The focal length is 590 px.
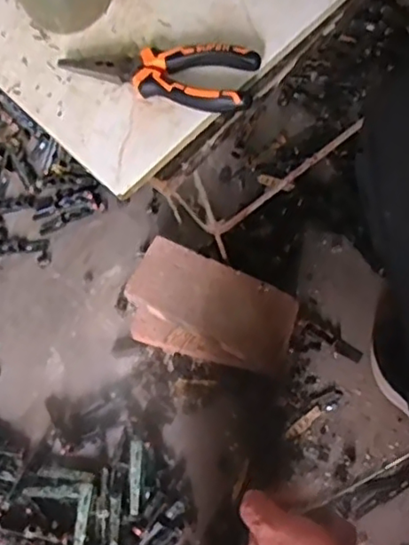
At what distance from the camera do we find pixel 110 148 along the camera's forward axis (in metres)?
0.48

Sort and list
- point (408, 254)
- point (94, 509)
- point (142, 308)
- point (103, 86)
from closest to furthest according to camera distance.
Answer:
point (408, 254) < point (103, 86) < point (94, 509) < point (142, 308)

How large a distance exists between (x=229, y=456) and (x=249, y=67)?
0.51 m

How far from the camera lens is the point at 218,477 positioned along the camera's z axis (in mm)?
776

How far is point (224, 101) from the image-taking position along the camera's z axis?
461 millimetres

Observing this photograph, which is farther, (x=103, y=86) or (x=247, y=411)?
(x=247, y=411)

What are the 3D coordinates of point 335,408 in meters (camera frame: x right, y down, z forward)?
(0.181, 0.188, 0.791)

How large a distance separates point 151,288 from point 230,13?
389 millimetres

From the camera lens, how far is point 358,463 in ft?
2.47

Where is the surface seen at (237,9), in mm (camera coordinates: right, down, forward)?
(28, -208, 508)

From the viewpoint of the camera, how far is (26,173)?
3.259 ft

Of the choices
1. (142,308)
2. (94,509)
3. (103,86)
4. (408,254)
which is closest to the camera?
(408,254)

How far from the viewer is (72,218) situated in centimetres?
95.5

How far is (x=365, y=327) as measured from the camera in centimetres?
83.1

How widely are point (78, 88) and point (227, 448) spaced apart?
1.631ft

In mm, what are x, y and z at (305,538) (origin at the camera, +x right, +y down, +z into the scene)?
(63, 167, 352)

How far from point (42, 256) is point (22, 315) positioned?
3.87 inches

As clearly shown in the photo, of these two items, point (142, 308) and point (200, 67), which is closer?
point (200, 67)

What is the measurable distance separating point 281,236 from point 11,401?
0.46m

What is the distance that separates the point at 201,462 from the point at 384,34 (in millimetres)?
705

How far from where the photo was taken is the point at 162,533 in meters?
0.75

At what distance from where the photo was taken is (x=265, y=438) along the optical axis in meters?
0.80

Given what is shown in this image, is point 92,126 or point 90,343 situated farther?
point 90,343
